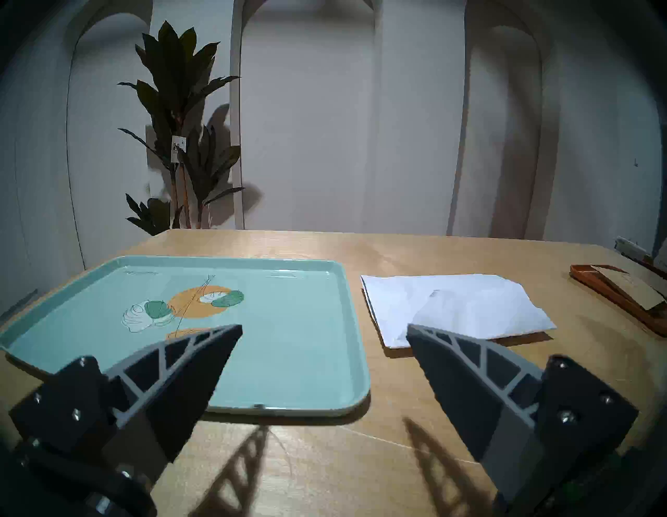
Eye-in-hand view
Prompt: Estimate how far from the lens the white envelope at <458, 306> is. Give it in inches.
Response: roughly 8.7 inches

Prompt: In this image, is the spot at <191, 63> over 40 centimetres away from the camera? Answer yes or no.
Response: yes

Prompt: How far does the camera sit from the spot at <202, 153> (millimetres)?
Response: roughly 1218 millimetres

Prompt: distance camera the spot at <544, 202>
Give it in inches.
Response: roughly 64.6 inches

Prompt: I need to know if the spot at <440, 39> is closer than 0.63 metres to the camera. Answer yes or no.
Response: no

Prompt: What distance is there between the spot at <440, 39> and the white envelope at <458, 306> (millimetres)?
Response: roughly 1693 millimetres

